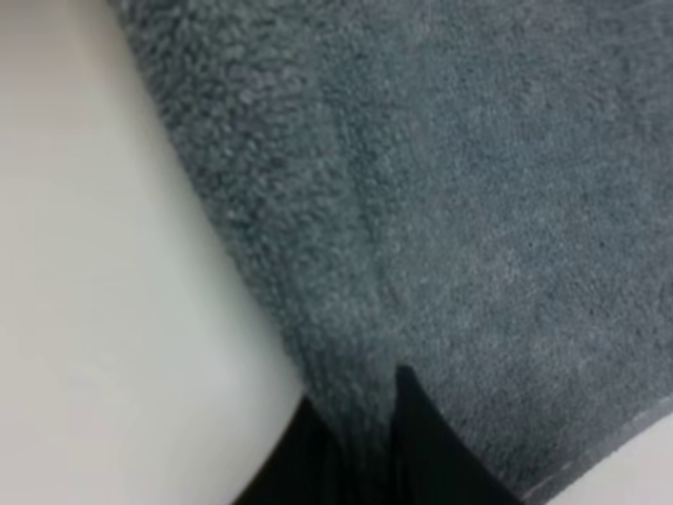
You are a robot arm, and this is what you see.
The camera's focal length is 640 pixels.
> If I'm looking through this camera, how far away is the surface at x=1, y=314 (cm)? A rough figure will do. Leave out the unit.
16
